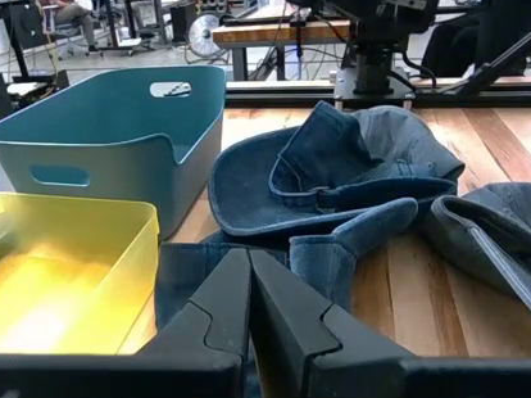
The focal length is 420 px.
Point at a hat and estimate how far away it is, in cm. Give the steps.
Pixel: (299, 177)
Opposite edges: (209, 193), (436, 142)
Span in pixels = sqrt((436 - 209)^2 + (193 - 142)^2) = 233 px
Physical span ≈ 23.7 cm
Distance = focal length * physical span / span in pixels = 420 * 23.7 / 233 = 42.7 cm
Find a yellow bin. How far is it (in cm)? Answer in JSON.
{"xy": [23, 279], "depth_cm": 38.8}
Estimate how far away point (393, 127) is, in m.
0.474
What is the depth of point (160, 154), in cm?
35.6
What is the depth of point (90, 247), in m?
0.399
